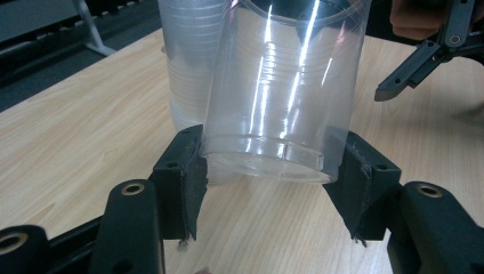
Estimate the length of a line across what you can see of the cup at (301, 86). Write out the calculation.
Real size ~ 4.6 cm
Opposite edges: (216, 71), (352, 95)
Size in pixels = sqrt((352 - 216)**2 + (95 - 71)**2) = 138 px
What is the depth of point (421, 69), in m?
0.149
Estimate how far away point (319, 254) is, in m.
0.217
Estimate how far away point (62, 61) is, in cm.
155.5
